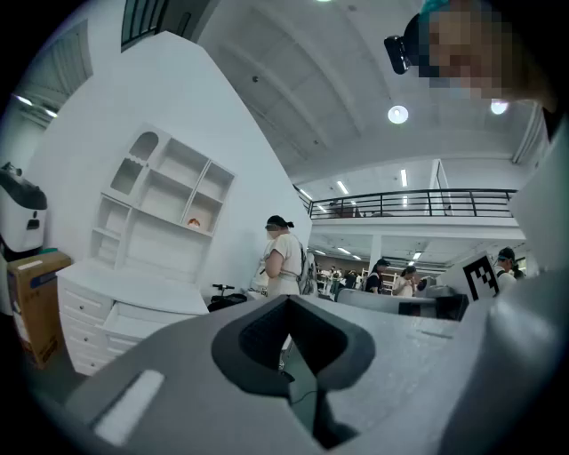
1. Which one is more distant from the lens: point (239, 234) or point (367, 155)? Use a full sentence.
Between point (239, 234) and point (367, 155), the object deeper in the scene is point (367, 155).
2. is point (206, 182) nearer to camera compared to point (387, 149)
yes
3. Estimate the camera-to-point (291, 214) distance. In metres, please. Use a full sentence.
Measured from the camera, point (291, 214) is 2.15 meters away.
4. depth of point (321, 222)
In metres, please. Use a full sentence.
Point (321, 222) is at a depth of 4.27 meters.
